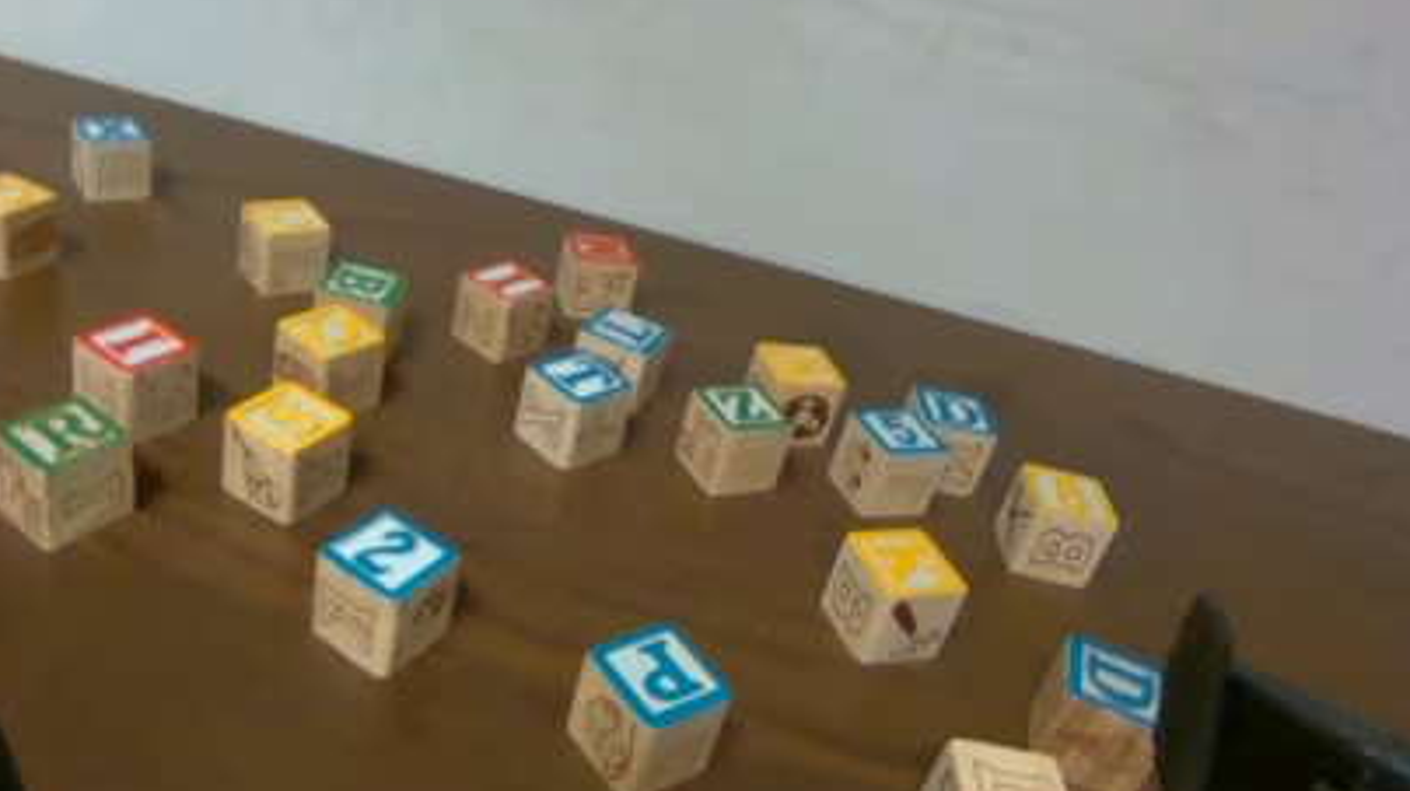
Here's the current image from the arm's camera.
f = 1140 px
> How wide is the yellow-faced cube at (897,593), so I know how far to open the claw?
Approximately 44 mm.
